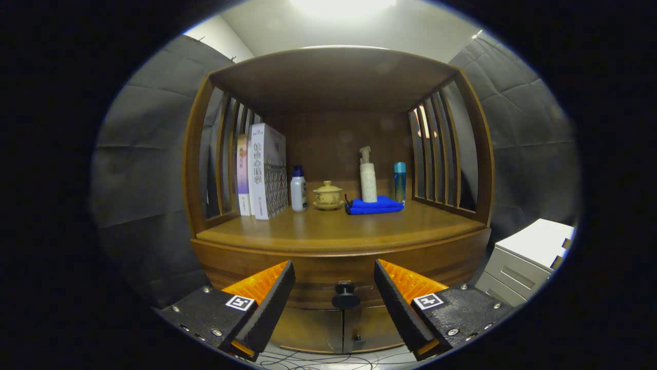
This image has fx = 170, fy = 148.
Let me know how far beyond the point at (398,215) the point at (267,112) sits along the viewing direction. Answer in inches. Reply in plain English.
Seen from the camera, the point at (267,112) lies further off than the point at (398,215) by about 4.8 inches.
Please report the distance between the lens and the point at (246,100). Answer in inches. Reply in plain English.
The point at (246,100) lies at roughly 14.4 inches from the camera.
How far into the scene is the point at (399,209), counting from the camera? Answer in inches. Reply in plain English.
Judging by eye, the point at (399,209) is 15.1 inches from the camera.
distance camera the point at (272,152)
Answer in inches. Reply in plain English.
Along the camera's viewing axis, the point at (272,152) is 15.4 inches out.
Camera distance of the point at (271,207)? Answer in inches. Reply in plain English.
The point at (271,207) sits 15.1 inches from the camera.
Please estimate how far the point at (398,215) lies from the point at (271,207). Answer in inches. Reply in plain English.
The segment joining the point at (398,215) and the point at (271,207) has a length of 11.6 inches.
